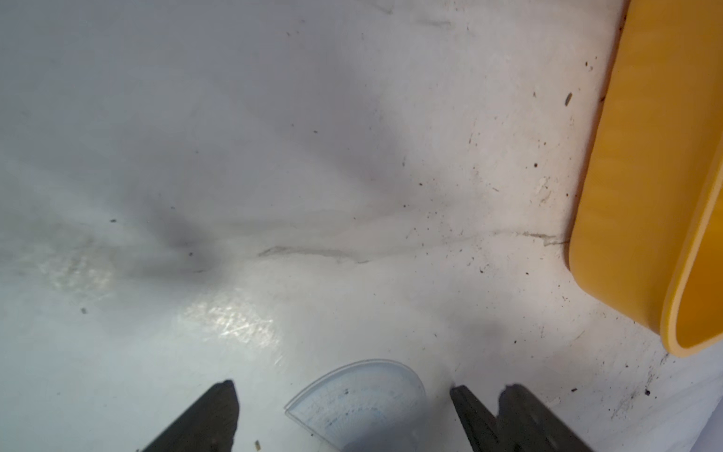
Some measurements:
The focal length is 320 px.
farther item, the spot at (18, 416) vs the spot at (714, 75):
spot at (714, 75)
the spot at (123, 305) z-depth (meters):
0.113
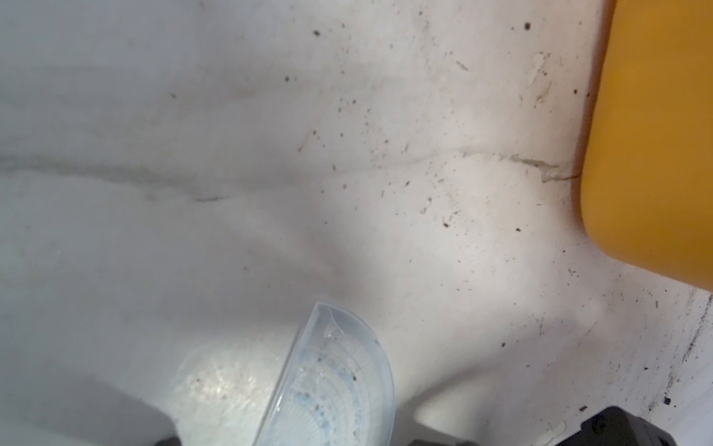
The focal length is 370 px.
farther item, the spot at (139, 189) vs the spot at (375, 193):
spot at (375, 193)
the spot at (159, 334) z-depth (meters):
0.080
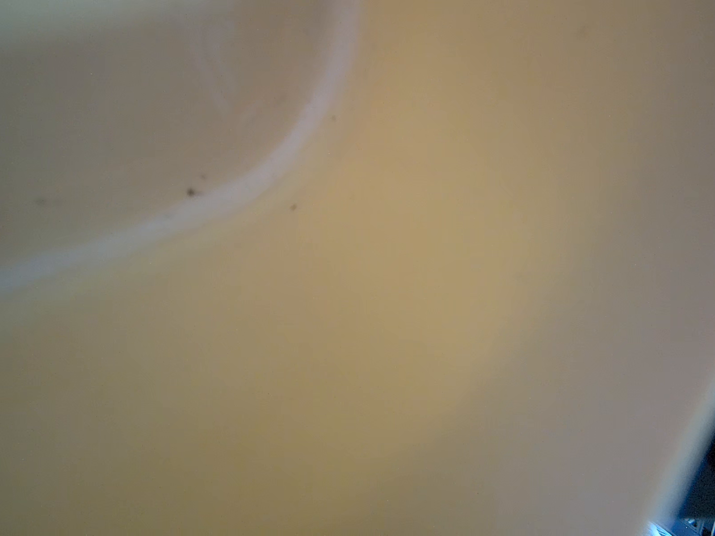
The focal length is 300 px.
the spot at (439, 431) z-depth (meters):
0.047
